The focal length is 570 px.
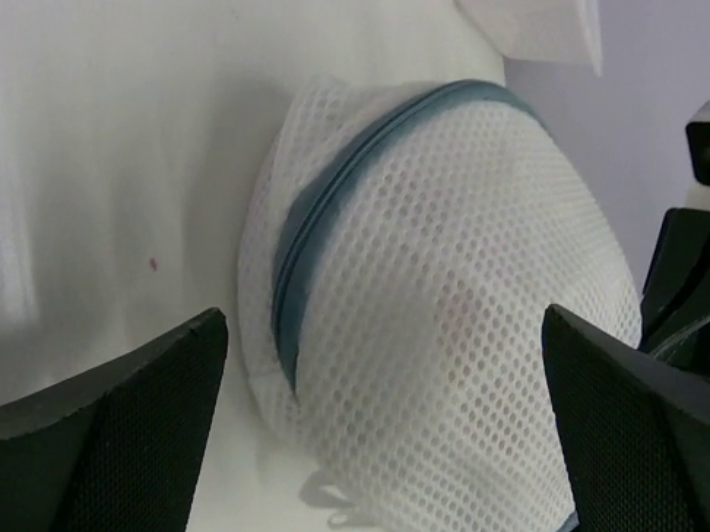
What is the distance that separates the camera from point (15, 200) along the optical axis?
5.36 inches

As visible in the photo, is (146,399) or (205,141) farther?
(205,141)

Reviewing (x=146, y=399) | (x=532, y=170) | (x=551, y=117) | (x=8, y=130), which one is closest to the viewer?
(x=146, y=399)

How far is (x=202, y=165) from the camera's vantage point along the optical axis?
193 millimetres

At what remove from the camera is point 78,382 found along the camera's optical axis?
0.10 meters

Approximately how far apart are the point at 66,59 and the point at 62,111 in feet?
0.05

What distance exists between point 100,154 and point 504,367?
0.428ft

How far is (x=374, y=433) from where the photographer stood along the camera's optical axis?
0.17 metres

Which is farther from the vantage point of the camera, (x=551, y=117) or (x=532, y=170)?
(x=551, y=117)

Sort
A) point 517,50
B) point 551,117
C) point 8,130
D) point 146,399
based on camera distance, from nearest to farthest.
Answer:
1. point 146,399
2. point 8,130
3. point 517,50
4. point 551,117

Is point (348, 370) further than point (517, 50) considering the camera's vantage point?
No

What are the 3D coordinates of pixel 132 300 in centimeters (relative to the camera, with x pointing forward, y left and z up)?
(16.5, 6.3, -1.0)

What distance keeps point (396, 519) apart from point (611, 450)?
94 millimetres

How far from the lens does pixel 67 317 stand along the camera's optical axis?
0.15 m

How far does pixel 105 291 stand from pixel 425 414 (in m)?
0.10

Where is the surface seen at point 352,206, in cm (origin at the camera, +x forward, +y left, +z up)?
(16.1, 0.0, 1.7)

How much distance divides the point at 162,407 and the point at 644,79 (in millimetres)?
687

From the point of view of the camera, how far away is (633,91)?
0.64 meters

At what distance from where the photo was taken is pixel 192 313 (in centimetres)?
18.6

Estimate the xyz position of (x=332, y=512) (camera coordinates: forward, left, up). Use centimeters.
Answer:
(25.9, 1.0, -10.9)

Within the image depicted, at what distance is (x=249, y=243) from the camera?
0.20 metres

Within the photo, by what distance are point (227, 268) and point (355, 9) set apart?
17.6cm

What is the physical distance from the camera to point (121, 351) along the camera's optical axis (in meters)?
0.16
